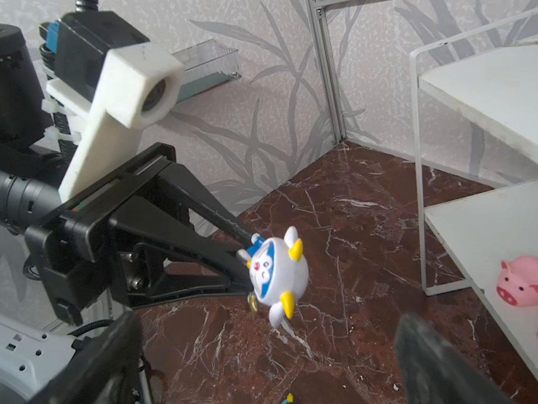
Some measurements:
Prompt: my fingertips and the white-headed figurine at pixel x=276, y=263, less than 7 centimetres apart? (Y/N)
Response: Y

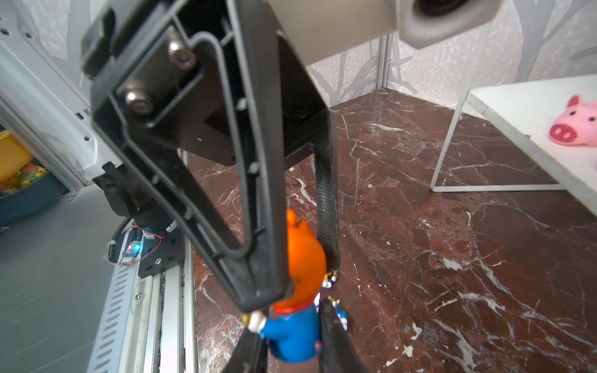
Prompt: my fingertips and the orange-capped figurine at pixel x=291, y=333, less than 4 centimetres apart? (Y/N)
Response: Y

